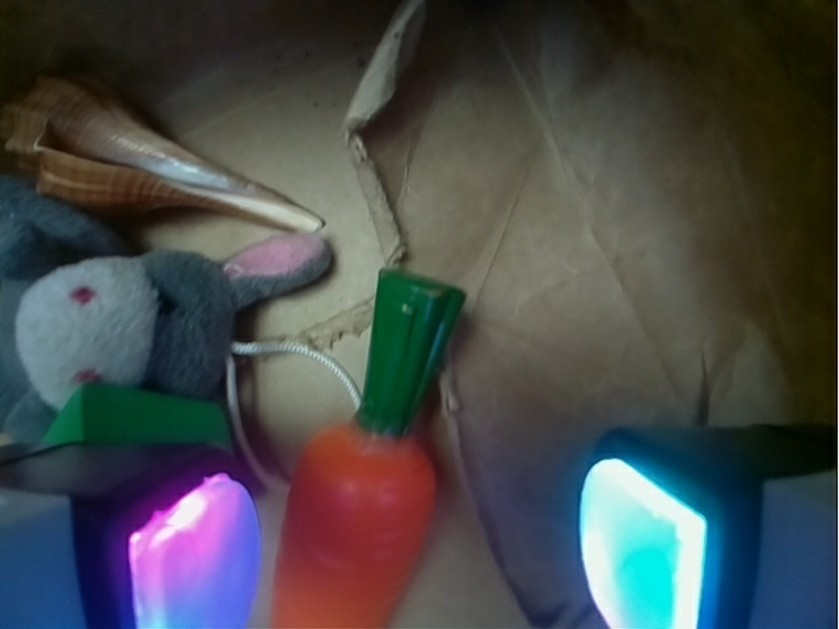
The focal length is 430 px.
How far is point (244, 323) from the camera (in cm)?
11.1
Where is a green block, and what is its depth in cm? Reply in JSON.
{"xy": [102, 413], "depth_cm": 7.2}
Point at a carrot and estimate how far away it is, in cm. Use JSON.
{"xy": [359, 511], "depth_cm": 7.9}
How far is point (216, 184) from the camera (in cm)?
10.2
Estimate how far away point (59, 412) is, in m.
0.078
